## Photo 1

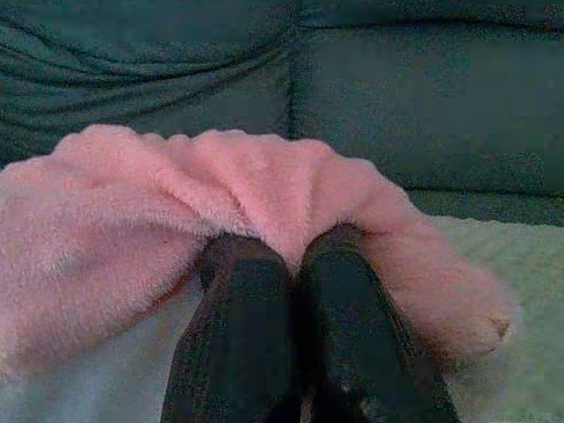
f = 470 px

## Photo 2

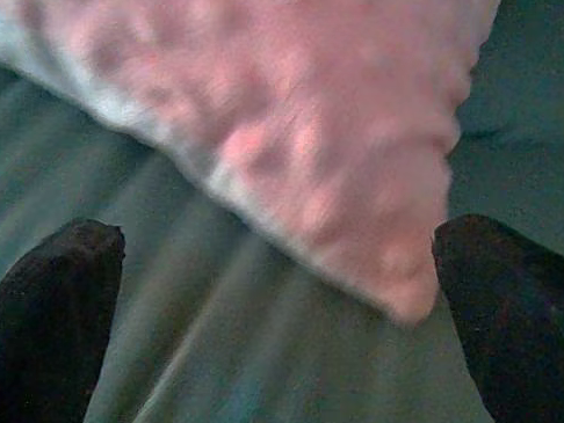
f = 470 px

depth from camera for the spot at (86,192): The depth of the spot at (86,192) is 5.5 inches.
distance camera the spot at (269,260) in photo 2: Along the camera's viewing axis, the spot at (269,260) in photo 2 is 5.6 inches out.
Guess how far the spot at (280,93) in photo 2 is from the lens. The distance from the camera to the spot at (280,93) in photo 2 comes out to 5.1 inches.
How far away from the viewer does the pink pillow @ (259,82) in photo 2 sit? The distance between the lens and the pink pillow @ (259,82) in photo 2 is 5.1 inches.
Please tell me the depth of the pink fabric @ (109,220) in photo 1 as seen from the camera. The estimated depth of the pink fabric @ (109,220) in photo 1 from the camera is 3.7 inches.
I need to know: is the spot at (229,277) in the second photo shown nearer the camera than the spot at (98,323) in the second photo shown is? no
